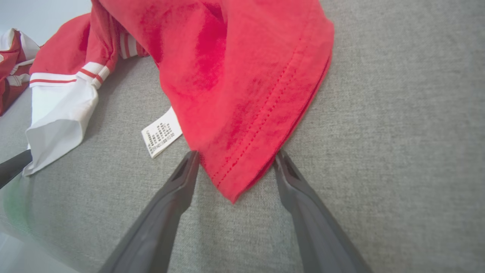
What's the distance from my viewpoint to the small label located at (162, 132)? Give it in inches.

5.2 inches.

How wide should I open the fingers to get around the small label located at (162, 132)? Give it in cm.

3.0 centimeters.

